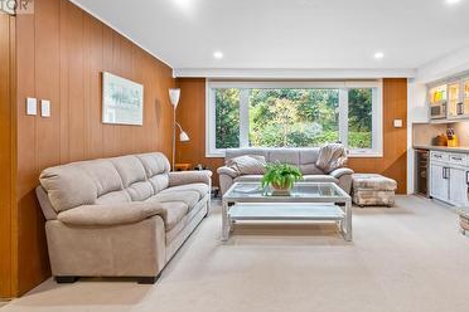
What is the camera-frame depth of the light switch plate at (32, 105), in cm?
249.8
